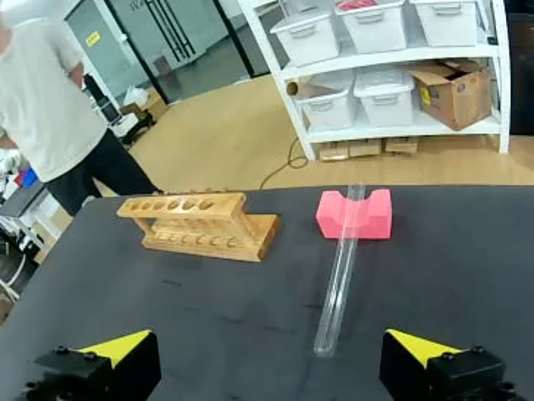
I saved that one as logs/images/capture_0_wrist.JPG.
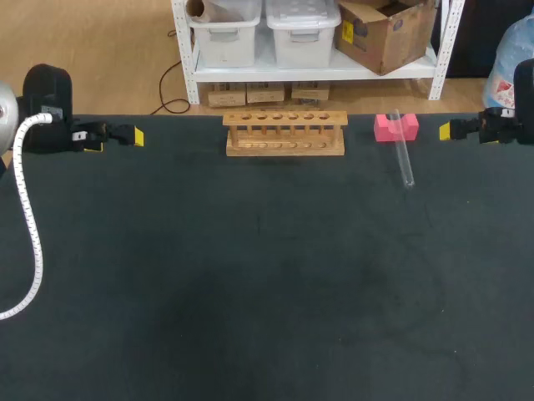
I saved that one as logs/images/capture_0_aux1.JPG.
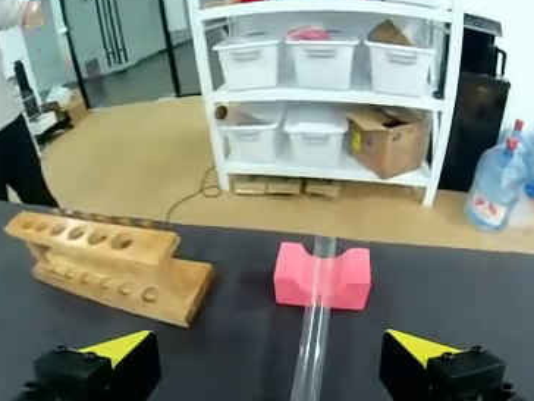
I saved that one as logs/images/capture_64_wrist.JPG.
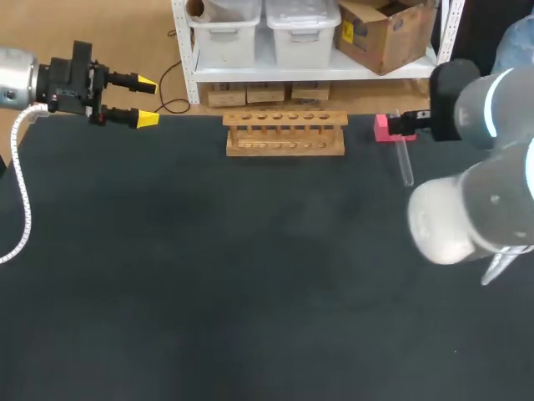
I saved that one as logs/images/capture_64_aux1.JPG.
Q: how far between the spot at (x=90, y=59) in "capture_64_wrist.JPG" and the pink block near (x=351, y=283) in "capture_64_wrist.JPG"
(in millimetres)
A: 4342
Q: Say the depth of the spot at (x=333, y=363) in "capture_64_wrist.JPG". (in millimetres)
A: 218
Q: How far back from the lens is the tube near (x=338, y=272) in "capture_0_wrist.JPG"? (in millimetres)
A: 312
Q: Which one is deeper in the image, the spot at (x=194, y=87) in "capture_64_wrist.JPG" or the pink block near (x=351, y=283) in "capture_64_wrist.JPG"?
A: spot at (x=194, y=87) in "capture_64_wrist.JPG"
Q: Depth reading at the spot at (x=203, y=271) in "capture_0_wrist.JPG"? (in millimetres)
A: 408
